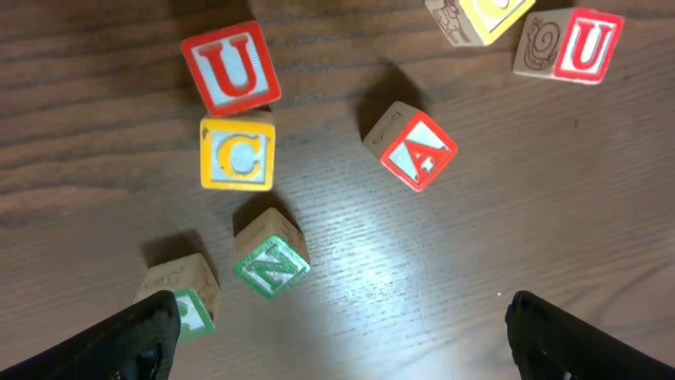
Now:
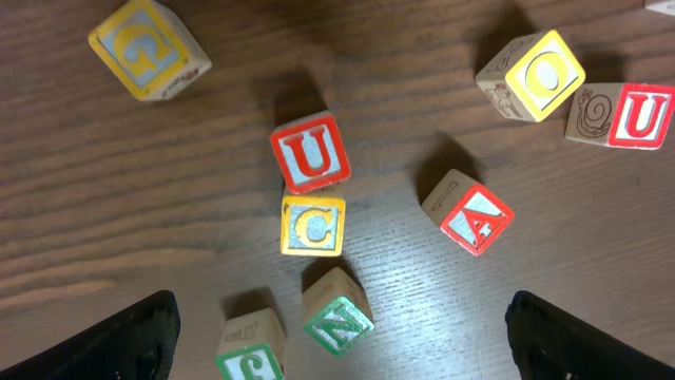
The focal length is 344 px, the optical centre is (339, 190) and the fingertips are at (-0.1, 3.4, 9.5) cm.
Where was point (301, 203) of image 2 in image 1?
[223, 128]
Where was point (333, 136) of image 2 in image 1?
[259, 48]
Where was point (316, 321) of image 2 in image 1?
[247, 263]
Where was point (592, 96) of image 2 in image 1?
[541, 25]
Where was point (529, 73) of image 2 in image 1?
out of view
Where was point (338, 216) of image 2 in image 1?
[267, 145]
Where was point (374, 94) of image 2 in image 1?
[311, 8]
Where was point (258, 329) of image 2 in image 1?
[184, 275]
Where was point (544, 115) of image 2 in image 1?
[493, 38]
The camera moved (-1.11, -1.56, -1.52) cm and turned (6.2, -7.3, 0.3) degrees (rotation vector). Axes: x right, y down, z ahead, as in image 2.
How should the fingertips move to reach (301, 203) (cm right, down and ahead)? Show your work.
Match in image 1: (223, 128)
Lens distortion: small
Without the rotation = (223, 128) rotated by (-6.2, 7.3, -0.3) degrees = (271, 168)
Parallax in y = 168 − 203 = -35 px
Pixels from centre = 168 − 190 = -22 px
Depth = (focal length × move down − pixels from centre × move ahead) / parallax = (344 × (-1.56) − (-22) × (-1.52)) / (-35) = (-536.64 − 33.44) / (-35) = -570.08 / (-35) = 16.3 cm
Right of the camera = (x − centre x) × depth / focal length = (301 − 339) × 16.3 / 344 = -1.8 cm
Down from the camera = (y − centre y) × depth / focal length = (203 − 190) × 16.3 / 344 = 0.6 cm
From the fingertips = (right, down, depth) − fingertips = (-1.8, 0.6, 16.3) − (-0.1, 3.4, 9.5) = (-1.7, -2.8, 6.8) cm
Is that point where the fingertips would close? no
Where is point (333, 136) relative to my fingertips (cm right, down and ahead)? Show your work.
Match in image 1: (259, 48)
Lens distortion: small
Without the rotation = (259, 48) rotated by (-6.2, 7.3, -0.3) degrees = (306, 93)
Parallax in y = 93 − 136 = -43 px
Pixels from centre = 93 − 190 = -97 px
Depth = (focal length × move down − pixels from centre × move ahead) / parallax = (344 × (-1.56) − (-97) × (-1.52)) / (-43) = (-536.64 − 147.44) / (-43) = -684.08 / (-43) = 15.9 cm
Right of the camera = (x − centre x) × depth / focal length = (333 − 339) × 15.9 / 344 = -0.3 cm
Down from the camera = (y − centre y) × depth / focal length = (136 − 190) × 15.9 / 344 = -2.5 cm
From the fingertips = (right, down, depth) − fingertips = (-0.3, -2.5, 15.9) − (-0.1, 3.4, 9.5) = (-0.2, -5.9, 6.4) cm
Is that point where the fingertips would close? no
